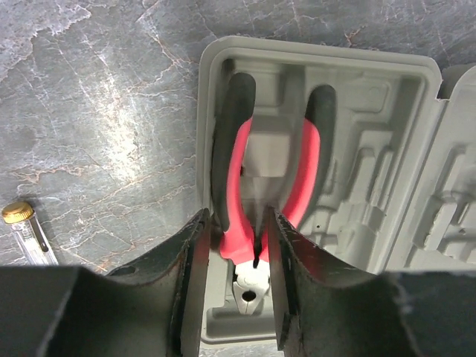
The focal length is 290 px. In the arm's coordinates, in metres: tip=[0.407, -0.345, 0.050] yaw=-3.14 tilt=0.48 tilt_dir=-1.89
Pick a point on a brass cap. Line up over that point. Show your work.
Brass cap: pixel (17, 212)
Where the gripper would land: (236, 212)
Offset right in the picture ~ -0.116 m
Offset up in the picture ~ -0.001 m
Picture right, in the arm's axes = (cos(yaw), sin(yaw)) = (cos(-3.14), sin(-3.14)) = (-1.000, -0.002)
Picture up, in the arm's axes = (-sin(yaw), cos(yaw)) = (0.002, -1.000)
Move = offset right * picture right + offset up * picture up = -0.116 * (-1.000, -0.002) + (-0.001) * (0.002, -1.000) = (0.116, 0.001) m
Target = tip + move = (0.407, -0.345) + (0.116, 0.001) = (0.523, -0.344) m
Length of the move = sqrt(0.116**2 + 0.001**2) = 0.116 m
Already lined up (within 0.02 m)? 0.116 >= 0.02, so no
